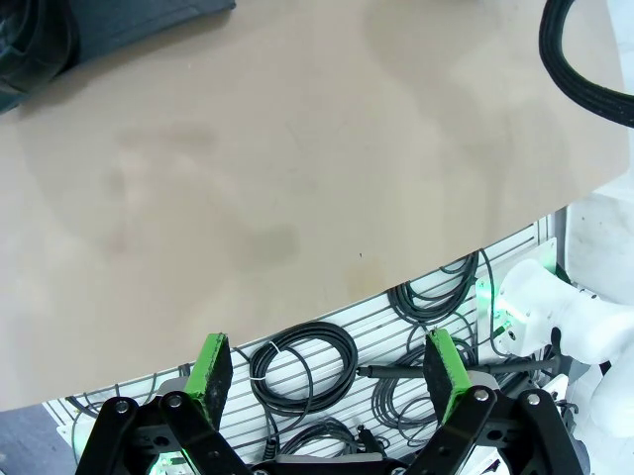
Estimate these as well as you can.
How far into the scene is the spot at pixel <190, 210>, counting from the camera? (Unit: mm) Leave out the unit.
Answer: 316
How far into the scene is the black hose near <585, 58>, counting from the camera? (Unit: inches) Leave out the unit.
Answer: 15.4
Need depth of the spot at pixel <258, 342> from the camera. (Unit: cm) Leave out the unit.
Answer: 52.7
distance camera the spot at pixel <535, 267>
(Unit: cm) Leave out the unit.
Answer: 61.5
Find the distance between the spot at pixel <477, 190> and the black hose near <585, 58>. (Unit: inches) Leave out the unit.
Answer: 12.8
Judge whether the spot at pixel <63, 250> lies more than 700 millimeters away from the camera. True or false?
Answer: false
